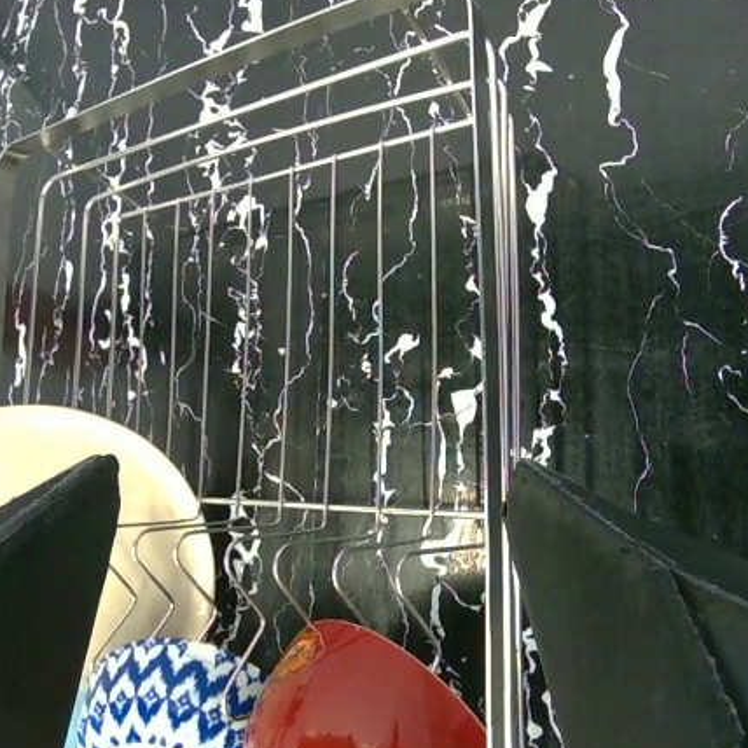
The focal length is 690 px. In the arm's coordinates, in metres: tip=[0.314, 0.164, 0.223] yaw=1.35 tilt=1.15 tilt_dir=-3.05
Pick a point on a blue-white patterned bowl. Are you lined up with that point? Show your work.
Blue-white patterned bowl: at (156, 727)
Going straight down, the gripper lands at: (563, 492)
Error right in the picture ≈ -0.153 m
Error up in the picture ≈ -0.100 m
Picture right, in the arm's axes = (cos(yaw), sin(yaw)) = (cos(1.35), sin(1.35)) = (0.219, 0.976)
Picture up, in the arm's axes = (-sin(yaw), cos(yaw)) = (-0.976, 0.219)
Move = error right · picture right + error up · picture up = -0.153 · (0.219, 0.976) + (-0.100) · (-0.976, 0.219) = (0.064, -0.171) m
New position = tip + move = (0.314, 0.164) + (0.064, -0.171) = (0.378, -0.007) m
Distance to move = √(0.064² + (-0.171)²) = 0.183 m
Lined up (within 0.02 m)? 0.183 ≥ 0.02, so no
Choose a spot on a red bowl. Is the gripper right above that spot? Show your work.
Red bowl: at (350, 715)
Going straight down, the gripper lands at: (563, 492)
Error right in the picture ≈ -0.057 m
Error up in the picture ≈ -0.083 m
Picture right, in the arm's axes = (cos(yaw), sin(yaw)) = (cos(1.35), sin(1.35)) = (0.219, 0.976)
Picture up, in the arm's axes = (-sin(yaw), cos(yaw)) = (-0.976, 0.219)
Move = error right · picture right + error up · picture up = -0.057 · (0.219, 0.976) + (-0.083) · (-0.976, 0.219) = (0.069, -0.074) m
New position = tip + move = (0.314, 0.164) + (0.069, -0.074) = (0.383, 0.090) m
Distance to move = √(0.069² + (-0.074)²) = 0.101 m
Lined up (within 0.02 m)? 0.101 ≥ 0.02, so no
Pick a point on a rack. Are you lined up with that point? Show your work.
Rack: at (264, 266)
Going straight down, the gripper lands at: (563, 492)
Error right in the picture ≈ -0.171 m
Error up in the picture ≈ 0.145 m
Picture right, in the arm's axes = (cos(yaw), sin(yaw)) = (cos(1.35), sin(1.35)) = (0.219, 0.976)
Picture up, in the arm's axes = (-sin(yaw), cos(yaw)) = (-0.976, 0.219)
Move = error right · picture right + error up · picture up = -0.171 · (0.219, 0.976) + 0.145 · (-0.976, 0.219) = (-0.179, -0.135) m
New position = tip + move = (0.314, 0.164) + (-0.179, -0.135) = (0.135, 0.029) m
Distance to move = √((-0.179)² + (-0.135)²) = 0.224 m
Lined up (within 0.02 m)? 0.224 ≥ 0.02, so no
